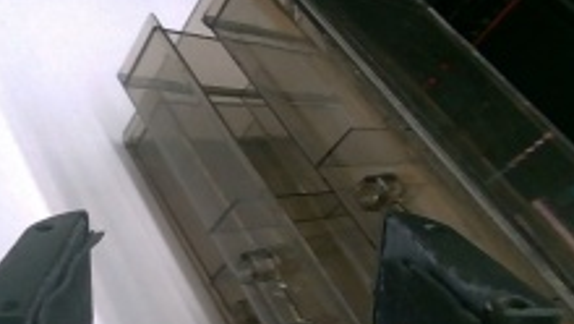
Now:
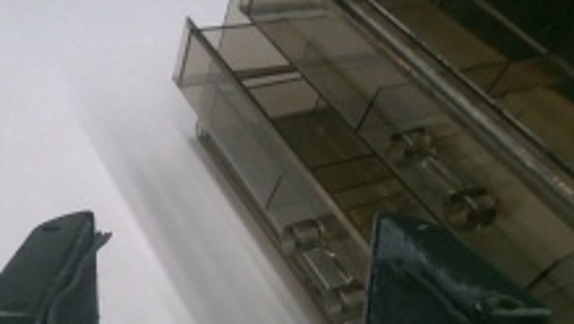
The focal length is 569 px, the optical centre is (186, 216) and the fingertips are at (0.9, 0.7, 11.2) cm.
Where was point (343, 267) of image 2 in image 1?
[296, 304]
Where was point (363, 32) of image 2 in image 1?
[343, 71]
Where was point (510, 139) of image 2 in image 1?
[481, 200]
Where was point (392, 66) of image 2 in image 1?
[370, 109]
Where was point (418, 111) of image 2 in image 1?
[386, 158]
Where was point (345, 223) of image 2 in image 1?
[309, 253]
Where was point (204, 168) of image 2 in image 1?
[128, 176]
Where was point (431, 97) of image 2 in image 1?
[406, 146]
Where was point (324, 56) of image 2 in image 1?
[280, 89]
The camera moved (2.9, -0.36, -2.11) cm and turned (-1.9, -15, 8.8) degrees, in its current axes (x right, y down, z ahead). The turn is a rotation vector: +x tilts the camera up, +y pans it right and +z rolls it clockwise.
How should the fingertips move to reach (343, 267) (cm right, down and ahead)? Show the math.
Match in image 1: (296, 304)
Lens distortion: small
Without the rotation = (296, 304) rotated by (1.9, 15, -8.8) degrees = (474, 261)
Disparity in x = 474 - 343 = 131 px
Pixels from centre = 474 - 186 = 288 px
Depth = (focal length * move right - pixels from centre * move ahead) / disparity = (569 * 2.9 - 288 * (-2.11)) / 131 = (1650.1 - (-607.68)) / 131 = 2257.78 / 131 = 17.2 cm
Right of the camera = (x - centre x) * depth / focal length = (343 - 186) * 17.2 / 569 = 4.7 cm
Down from the camera = (y - centre y) * depth / focal length = (267 - 216) * 17.2 / 569 = 1.5 cm
Offset = (right, down, depth) - fingertips = (4.7, 1.5, 17.2) - (0.9, 0.7, 11.2) = (3.8, 0.8, 6.0) cm
Between the fingers? no
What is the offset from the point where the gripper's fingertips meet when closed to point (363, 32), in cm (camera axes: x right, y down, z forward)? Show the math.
Match in image 1: (343, 71)
Lens distortion: small
Without the rotation = (343, 71) rotated by (1.9, 15, -8.8) degrees = (492, -4)
Disparity in x = 492 - 363 = 129 px
Pixels from centre = 492 - 186 = 306 px
Depth = (focal length * move right - pixels from centre * move ahead) / disparity = (569 * 2.9 - 306 * (-2.11)) / 129 = (1650.1 - (-645.66)) / 129 = 2295.76 / 129 = 17.8 cm
Right of the camera = (x - centre x) * depth / focal length = (363 - 186) * 17.8 / 569 = 5.5 cm
Down from the camera = (y - centre y) * depth / focal length = (32 - 216) * 17.8 / 569 = -5.8 cm
Offset = (right, down, depth) - fingertips = (5.5, -5.8, 17.8) - (0.9, 0.7, 11.2) = (4.6, -6.5, 6.6) cm
Between the fingers? no
